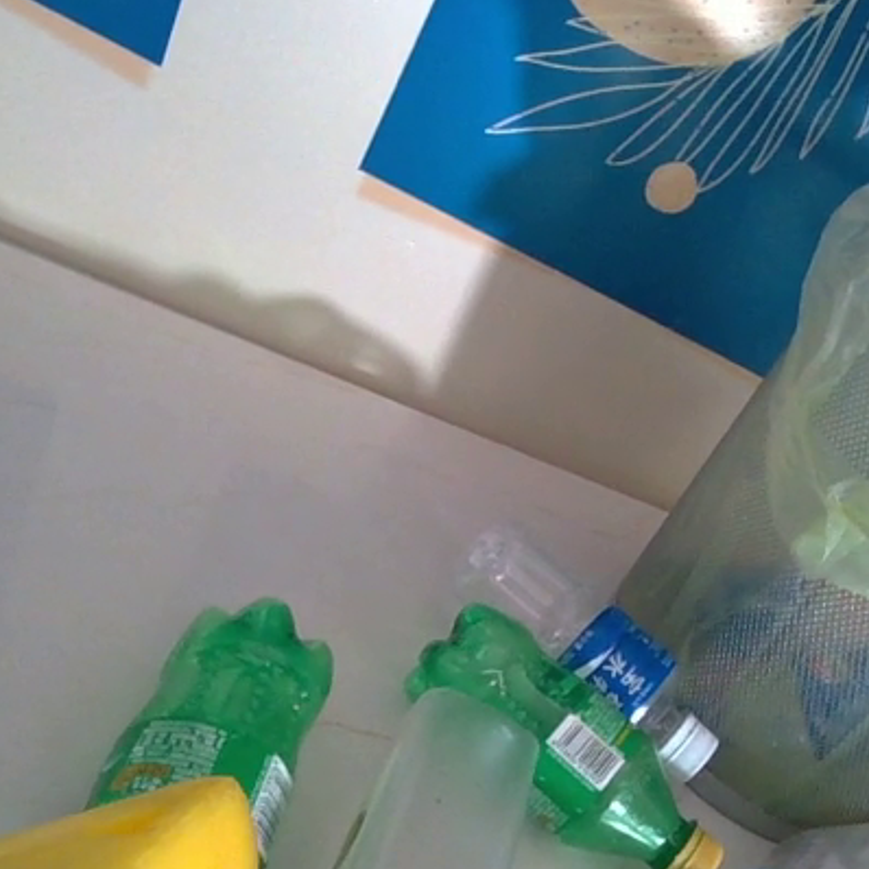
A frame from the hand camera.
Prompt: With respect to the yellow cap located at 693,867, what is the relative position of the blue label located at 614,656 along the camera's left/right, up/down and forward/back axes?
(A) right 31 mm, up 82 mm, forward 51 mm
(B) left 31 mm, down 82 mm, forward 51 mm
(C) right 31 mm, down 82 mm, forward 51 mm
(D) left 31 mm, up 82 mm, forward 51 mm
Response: (D)

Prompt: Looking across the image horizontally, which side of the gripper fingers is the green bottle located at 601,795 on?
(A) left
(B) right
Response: (B)

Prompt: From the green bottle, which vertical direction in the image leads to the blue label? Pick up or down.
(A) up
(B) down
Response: (A)

